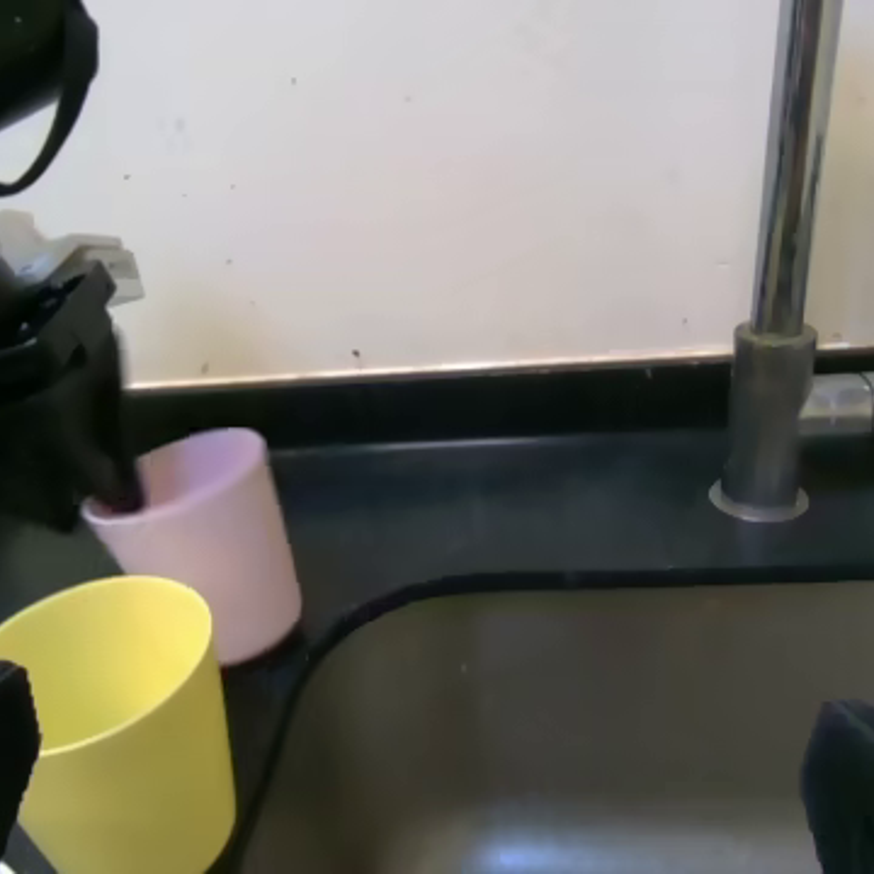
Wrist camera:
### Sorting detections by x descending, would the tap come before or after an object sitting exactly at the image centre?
Before.

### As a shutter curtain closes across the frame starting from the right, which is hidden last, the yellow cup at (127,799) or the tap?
The yellow cup.

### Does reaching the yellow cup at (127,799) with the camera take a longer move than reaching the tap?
No.

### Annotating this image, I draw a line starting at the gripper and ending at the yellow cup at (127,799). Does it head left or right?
Left.

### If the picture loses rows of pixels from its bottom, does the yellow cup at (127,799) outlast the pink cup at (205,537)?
No.

